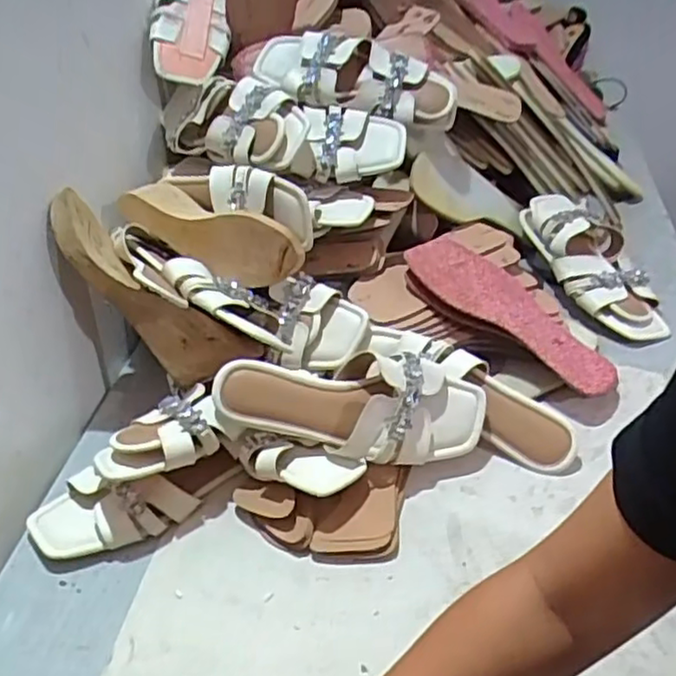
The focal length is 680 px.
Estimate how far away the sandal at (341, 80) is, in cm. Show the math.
Edges: (258, 53), (456, 96)
True span ~ 22.9 cm
Apparent span = sqrt((456 - 258)**2 + (96 - 53)**2) = 203 px
Depth = focal length * true span / apparent span = 680 * 22.9 / 203 = 76.7 cm
